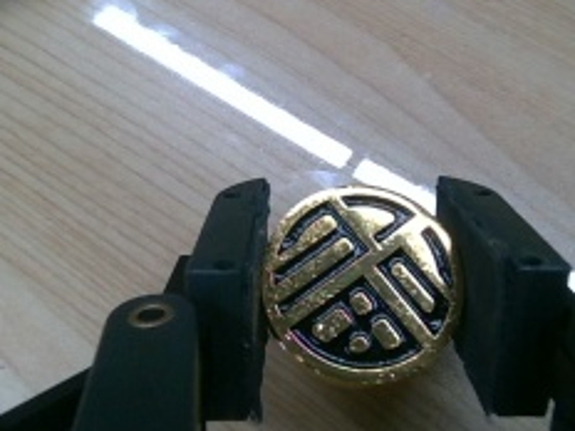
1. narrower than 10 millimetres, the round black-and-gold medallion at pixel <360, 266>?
nope
